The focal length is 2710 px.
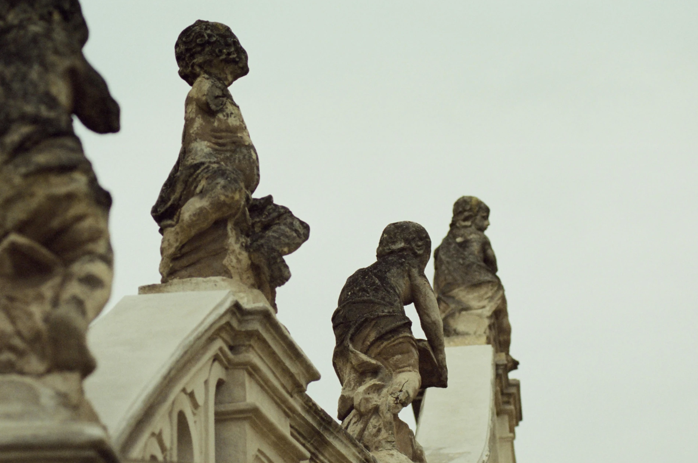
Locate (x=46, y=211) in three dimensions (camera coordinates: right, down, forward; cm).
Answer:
(-88, -6, 786)

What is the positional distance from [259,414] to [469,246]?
15.4m

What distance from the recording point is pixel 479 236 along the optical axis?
27.7 metres

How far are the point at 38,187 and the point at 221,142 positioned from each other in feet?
18.8

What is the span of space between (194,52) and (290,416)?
2.03 meters

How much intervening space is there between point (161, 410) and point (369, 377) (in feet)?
22.4

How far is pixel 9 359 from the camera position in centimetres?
776

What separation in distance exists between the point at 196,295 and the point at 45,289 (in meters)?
3.99

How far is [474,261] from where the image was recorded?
88.9ft

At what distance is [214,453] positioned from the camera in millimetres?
11582

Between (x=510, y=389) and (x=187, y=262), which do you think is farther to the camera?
(x=510, y=389)

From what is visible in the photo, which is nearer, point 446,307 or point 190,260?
point 190,260

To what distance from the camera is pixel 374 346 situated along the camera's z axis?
17.2 meters

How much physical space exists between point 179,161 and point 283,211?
581 millimetres

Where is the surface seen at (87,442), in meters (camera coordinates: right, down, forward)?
(-0.70, 0.56, 7.26)

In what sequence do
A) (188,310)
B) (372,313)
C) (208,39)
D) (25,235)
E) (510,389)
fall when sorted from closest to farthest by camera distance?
1. (25,235)
2. (188,310)
3. (208,39)
4. (372,313)
5. (510,389)

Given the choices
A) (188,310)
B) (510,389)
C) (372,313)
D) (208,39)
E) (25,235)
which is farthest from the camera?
(510,389)

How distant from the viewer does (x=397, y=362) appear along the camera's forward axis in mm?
17290

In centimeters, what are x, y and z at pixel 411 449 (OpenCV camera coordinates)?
(40, 138, 1720)

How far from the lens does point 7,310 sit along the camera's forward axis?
25.7ft

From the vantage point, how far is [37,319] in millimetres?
7787

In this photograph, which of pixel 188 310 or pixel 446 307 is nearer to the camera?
pixel 188 310

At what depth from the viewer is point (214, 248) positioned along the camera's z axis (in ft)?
42.6
